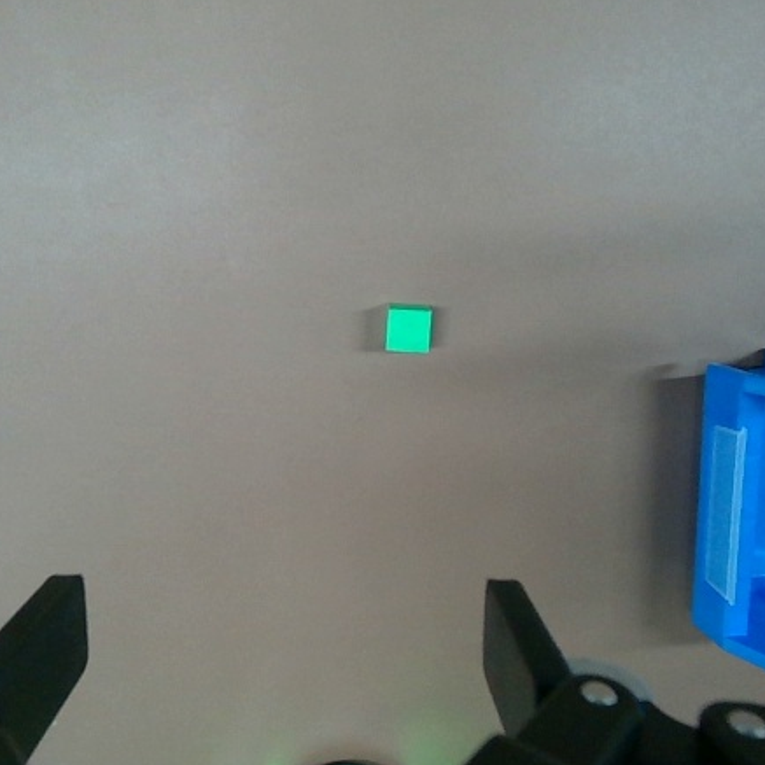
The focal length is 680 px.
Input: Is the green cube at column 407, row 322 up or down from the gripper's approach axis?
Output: up
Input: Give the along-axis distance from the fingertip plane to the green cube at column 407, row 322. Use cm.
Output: 39.5
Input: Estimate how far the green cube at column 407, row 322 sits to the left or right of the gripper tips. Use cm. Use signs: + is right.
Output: 7.3
